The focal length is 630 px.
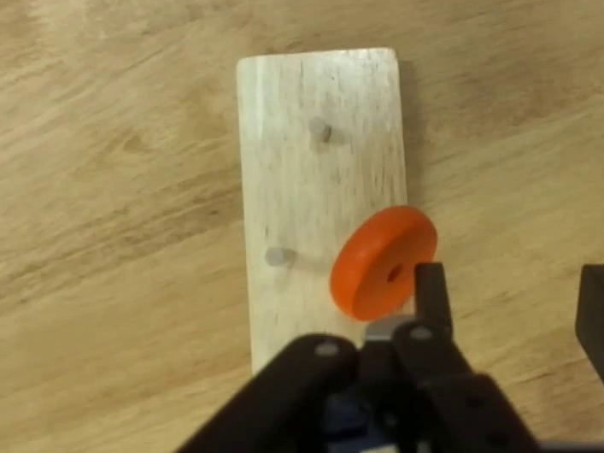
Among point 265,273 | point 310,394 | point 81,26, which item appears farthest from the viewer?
point 81,26

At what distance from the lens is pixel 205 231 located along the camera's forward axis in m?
0.225

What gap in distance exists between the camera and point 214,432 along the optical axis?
0.324 feet

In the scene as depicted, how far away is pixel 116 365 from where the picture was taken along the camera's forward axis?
226mm

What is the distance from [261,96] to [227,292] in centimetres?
6.8

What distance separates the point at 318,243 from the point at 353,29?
77 mm

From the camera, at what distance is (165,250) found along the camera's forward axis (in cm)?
22.6

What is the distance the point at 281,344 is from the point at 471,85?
0.360ft

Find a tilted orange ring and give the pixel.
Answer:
(378, 260)

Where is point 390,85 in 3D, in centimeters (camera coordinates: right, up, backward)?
(3.0, 4.7, -20.9)

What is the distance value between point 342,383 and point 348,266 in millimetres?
74

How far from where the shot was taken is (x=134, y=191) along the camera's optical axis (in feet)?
0.750

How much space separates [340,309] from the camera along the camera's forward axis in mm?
195

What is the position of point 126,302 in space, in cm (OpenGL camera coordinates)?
(-5.9, -2.6, -22.7)

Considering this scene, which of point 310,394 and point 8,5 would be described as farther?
point 8,5

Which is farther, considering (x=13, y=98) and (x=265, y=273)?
(x=13, y=98)

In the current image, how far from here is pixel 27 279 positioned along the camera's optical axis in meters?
0.232

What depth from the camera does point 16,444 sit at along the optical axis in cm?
22.9
